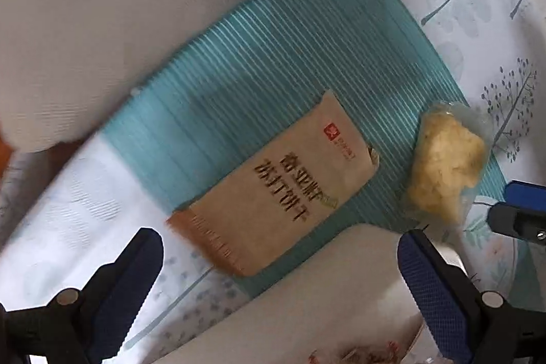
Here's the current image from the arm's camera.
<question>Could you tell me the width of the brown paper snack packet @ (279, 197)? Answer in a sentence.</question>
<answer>The real width of the brown paper snack packet @ (279, 197) is roughly 56 mm.</answer>
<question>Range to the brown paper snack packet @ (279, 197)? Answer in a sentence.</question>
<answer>Relative to the camera, the brown paper snack packet @ (279, 197) sits at a depth of 177 mm.</answer>
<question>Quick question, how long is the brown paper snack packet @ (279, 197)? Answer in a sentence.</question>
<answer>The actual length of the brown paper snack packet @ (279, 197) is close to 118 mm.</answer>
